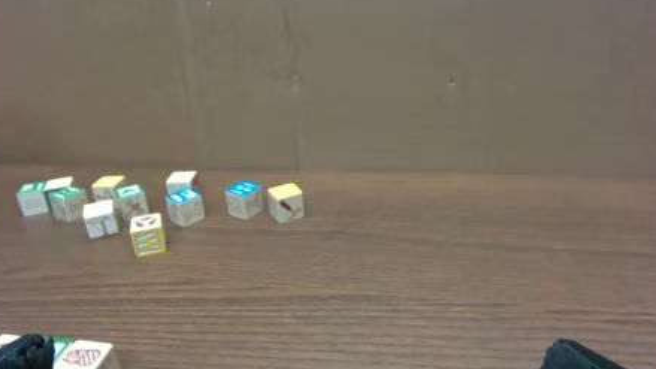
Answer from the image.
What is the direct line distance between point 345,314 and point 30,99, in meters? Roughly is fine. about 0.61 metres
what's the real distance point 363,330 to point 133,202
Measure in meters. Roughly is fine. about 0.32 metres
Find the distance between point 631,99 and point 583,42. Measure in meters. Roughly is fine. about 0.09 metres
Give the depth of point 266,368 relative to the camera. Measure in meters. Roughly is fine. about 0.34 metres
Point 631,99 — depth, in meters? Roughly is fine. about 0.55 metres
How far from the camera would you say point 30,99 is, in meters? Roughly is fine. about 0.71 metres
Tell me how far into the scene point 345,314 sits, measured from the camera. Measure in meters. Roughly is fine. about 0.39 metres
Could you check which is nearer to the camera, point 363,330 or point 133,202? point 363,330
